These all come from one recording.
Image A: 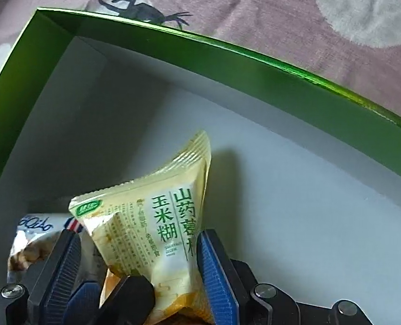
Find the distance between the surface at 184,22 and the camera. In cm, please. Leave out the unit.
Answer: 18.6
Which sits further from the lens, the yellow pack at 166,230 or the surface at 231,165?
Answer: surface at 231,165
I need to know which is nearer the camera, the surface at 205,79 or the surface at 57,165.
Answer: surface at 205,79
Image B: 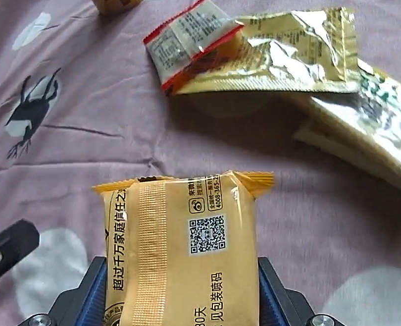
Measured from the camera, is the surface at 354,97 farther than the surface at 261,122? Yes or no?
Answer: No
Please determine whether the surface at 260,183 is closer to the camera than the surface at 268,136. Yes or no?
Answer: Yes
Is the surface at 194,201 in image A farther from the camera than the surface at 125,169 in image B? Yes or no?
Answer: No
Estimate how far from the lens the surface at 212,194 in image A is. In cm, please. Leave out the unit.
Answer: 14.8
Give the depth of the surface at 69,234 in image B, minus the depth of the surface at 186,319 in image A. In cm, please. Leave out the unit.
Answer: 8.1
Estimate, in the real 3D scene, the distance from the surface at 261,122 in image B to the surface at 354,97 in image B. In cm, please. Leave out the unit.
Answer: 6.1
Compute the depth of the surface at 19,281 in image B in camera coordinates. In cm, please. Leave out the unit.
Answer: 18.0
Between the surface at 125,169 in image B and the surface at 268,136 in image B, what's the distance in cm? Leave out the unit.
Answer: 9.6
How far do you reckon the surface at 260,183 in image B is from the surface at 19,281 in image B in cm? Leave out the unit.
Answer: 18.2
